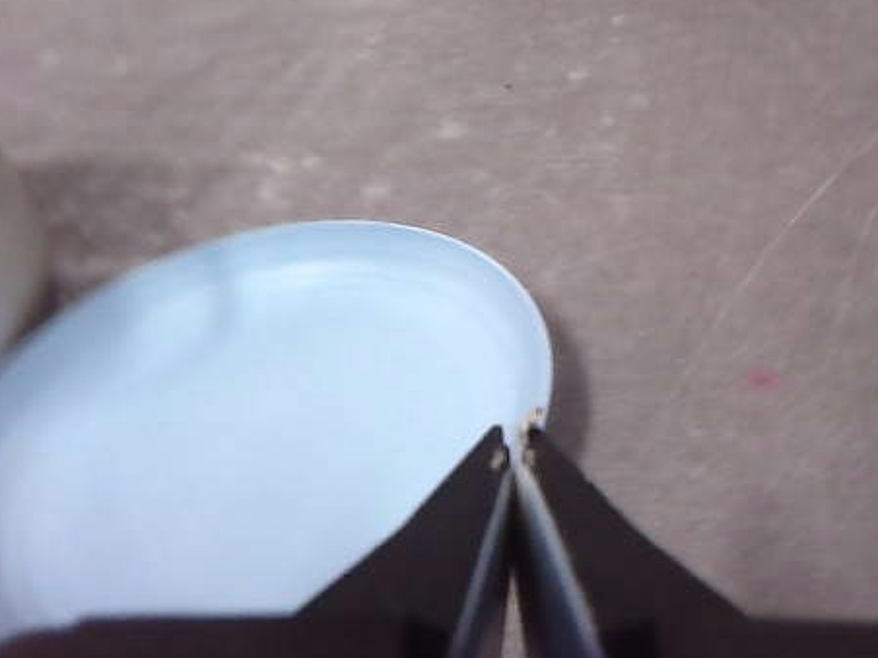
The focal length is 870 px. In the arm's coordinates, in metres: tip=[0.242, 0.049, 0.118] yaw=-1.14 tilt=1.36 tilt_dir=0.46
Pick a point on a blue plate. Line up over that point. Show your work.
Blue plate: at (230, 420)
Going straight down, the gripper lands: below the image
Gap right in the image ≈ -0.114 m
Gap up in the image ≈ 0.134 m
Image right, in the arm's axes = (cos(yaw), sin(yaw)) = (cos(-1.14), sin(-1.14)) = (0.418, -0.909)
Image up, in the arm's axes = (-sin(yaw), cos(yaw)) = (0.909, 0.418)
Move = gap right × image right + gap up × image up = -0.114 × (0.418, -0.909) + 0.134 × (0.909, 0.418) = (0.074, 0.160) m
Goal = tip + move = (0.242, 0.049) + (0.074, 0.160) = (0.316, 0.209) m
Distance to move = √(0.074² + 0.160²) = 0.176 m
Already lined up (within 0.02 m)? 0.176 ≥ 0.02, so no
